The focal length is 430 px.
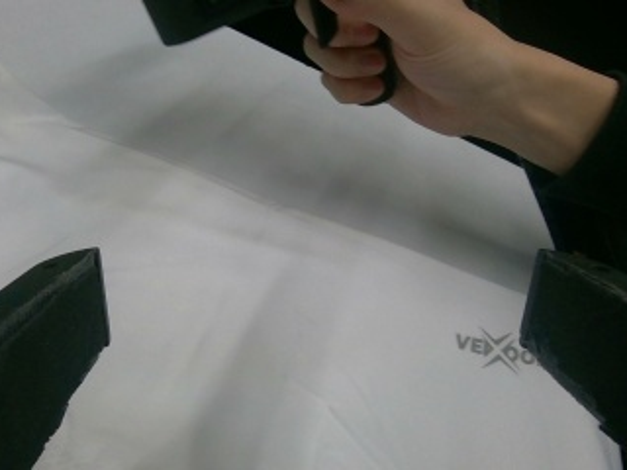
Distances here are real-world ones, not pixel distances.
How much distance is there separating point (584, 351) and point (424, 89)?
0.564 ft

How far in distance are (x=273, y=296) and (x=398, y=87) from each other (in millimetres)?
137

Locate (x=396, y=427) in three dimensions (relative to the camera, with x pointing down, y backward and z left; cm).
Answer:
(8.3, -18.7, -3.6)

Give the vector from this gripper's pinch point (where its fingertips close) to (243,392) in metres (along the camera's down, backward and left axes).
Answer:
(0.056, -0.056, 0.028)

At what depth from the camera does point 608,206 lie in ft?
0.834

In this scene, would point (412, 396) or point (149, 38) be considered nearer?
point (412, 396)

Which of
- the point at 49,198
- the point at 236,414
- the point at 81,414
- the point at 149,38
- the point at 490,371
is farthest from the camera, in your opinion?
the point at 149,38

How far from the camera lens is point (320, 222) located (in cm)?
25.6

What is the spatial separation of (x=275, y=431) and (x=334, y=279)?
88 millimetres

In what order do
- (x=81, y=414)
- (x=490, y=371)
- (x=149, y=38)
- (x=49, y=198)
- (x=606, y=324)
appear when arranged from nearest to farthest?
1. (x=606, y=324)
2. (x=81, y=414)
3. (x=49, y=198)
4. (x=490, y=371)
5. (x=149, y=38)

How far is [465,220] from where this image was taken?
31.6 centimetres

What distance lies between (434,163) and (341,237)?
0.471 ft

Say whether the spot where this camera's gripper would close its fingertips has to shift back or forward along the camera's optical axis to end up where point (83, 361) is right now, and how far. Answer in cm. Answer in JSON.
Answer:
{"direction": "back", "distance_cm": 4.0}

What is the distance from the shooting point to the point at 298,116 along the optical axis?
0.329 meters

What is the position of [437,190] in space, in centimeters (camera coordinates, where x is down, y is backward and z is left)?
(-3.3, -32.9, -9.3)

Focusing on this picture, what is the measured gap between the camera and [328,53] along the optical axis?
218 mm

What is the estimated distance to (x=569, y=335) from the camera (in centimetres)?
8.4

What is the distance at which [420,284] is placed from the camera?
0.252m

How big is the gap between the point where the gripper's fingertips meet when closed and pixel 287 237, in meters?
0.124

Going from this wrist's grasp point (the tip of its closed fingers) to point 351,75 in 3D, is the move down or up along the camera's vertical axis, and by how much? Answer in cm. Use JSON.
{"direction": "up", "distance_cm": 9.0}

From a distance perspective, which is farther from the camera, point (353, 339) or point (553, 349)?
point (353, 339)

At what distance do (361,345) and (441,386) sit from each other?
1.71 inches

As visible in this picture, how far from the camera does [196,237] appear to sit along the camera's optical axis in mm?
214

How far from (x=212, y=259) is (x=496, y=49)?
16.9 cm

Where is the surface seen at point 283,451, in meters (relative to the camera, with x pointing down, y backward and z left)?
(0.083, -0.161, 0.012)

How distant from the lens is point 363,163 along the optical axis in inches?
12.55

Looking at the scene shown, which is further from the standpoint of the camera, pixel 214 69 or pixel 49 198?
pixel 214 69
